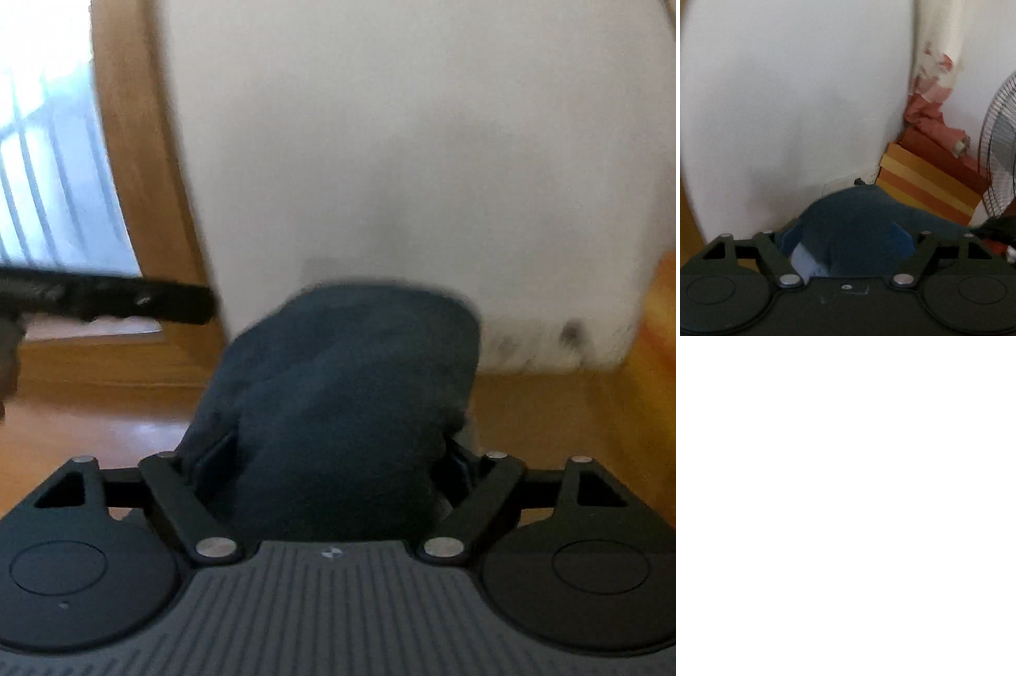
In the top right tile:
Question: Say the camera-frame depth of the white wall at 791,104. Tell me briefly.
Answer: Somewhere near 15 inches.

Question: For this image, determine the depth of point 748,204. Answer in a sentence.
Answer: The camera is 16 inches from point 748,204.

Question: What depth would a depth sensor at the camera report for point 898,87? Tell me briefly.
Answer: Somewhere near 21 inches.

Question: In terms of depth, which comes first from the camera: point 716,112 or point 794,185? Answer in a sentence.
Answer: Point 716,112 is nearer.

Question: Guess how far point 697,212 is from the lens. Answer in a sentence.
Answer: I'd estimate 11 inches.

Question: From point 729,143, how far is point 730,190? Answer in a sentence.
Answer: It's about 4 inches.

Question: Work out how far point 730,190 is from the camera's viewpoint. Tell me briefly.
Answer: 14 inches or so.

